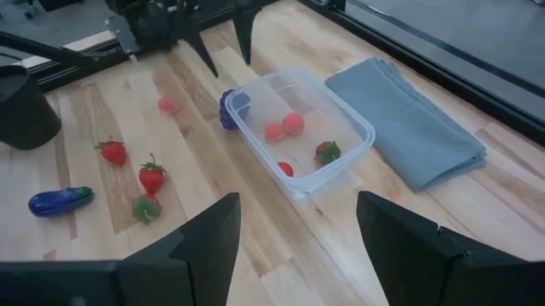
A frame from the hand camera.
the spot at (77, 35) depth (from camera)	70.5 centimeters.
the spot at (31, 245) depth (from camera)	35.6 centimeters.
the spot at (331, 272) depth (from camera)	30.0 centimeters.
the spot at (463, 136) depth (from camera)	36.1 centimeters.
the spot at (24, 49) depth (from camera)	50.2 centimeters.
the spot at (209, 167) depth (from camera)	40.5 centimeters.
